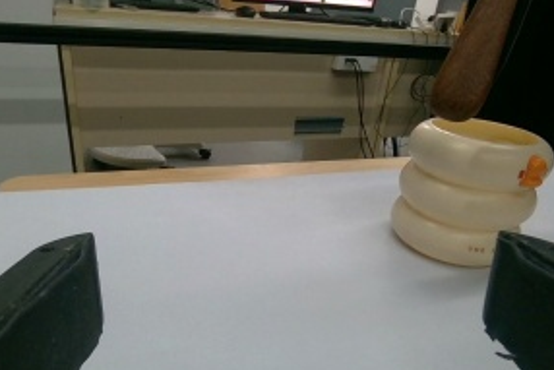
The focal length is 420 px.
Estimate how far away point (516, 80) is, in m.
1.242
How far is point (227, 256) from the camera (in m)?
0.323
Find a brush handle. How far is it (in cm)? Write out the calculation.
Pixel: (463, 82)
Opposite edges: (453, 44), (498, 62)
Apparent span = √((498 − 453)² + (62 − 44)²) = 48 px
True span ≈ 2.7 cm
Depth = focal length × true span ÷ apparent span = 420 × 2.7 ÷ 48 = 23.6 cm
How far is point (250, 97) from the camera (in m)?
1.521
